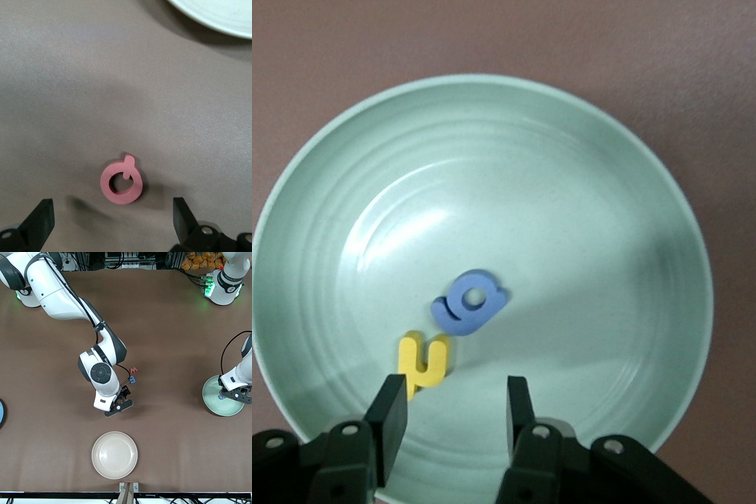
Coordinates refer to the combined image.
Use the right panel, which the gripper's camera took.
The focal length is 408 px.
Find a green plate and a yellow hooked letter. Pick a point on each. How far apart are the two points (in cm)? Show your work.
Green plate: pixel (488, 147), depth ≈ 17.9 cm
Yellow hooked letter: pixel (424, 376), depth ≈ 19.6 cm
Offset across the image ≈ 11.0 cm
Depth offset = 19.6 − 17.9 = 1.7 cm
Distance = √(offset across the image² + depth offset²) = √(11.0² + 1.7²) = 11.1 cm
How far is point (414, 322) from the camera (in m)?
0.20
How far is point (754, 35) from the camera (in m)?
0.17
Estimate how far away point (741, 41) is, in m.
0.17
